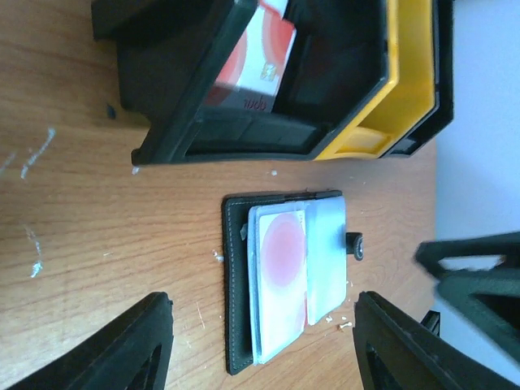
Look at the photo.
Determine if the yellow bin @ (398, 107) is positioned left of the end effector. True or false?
false
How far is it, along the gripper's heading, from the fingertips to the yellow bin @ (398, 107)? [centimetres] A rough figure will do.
20 centimetres
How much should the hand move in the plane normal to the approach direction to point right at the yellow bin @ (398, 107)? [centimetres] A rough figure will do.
right by 11 centimetres, up by 3 centimetres
